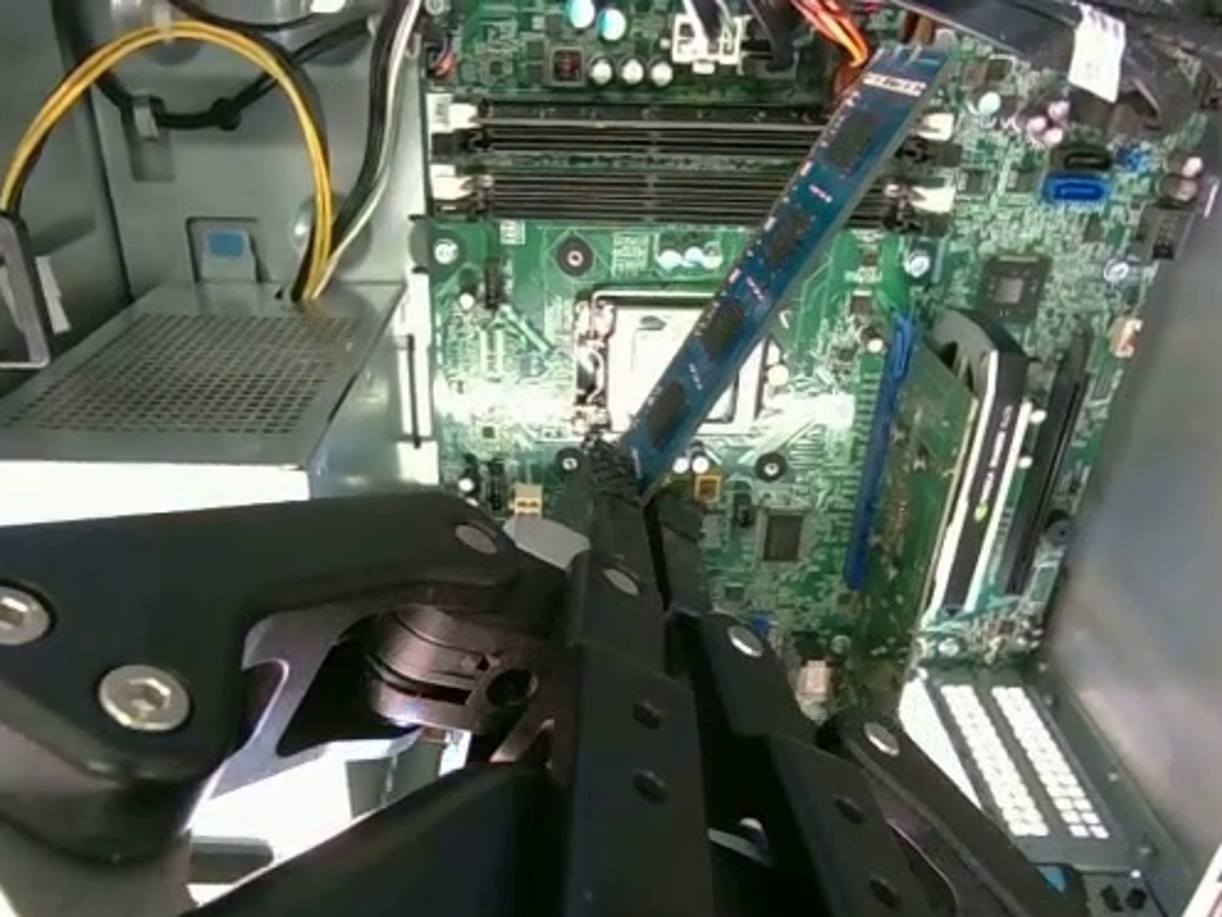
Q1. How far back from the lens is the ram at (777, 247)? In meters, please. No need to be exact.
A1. I'd say 0.16 m.

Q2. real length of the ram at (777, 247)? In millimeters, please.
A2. Best guess, 79 mm.

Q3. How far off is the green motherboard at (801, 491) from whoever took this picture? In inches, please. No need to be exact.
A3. Estimated at 14 in.

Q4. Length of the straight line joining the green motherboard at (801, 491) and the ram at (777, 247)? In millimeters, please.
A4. Straight line: 216 mm.

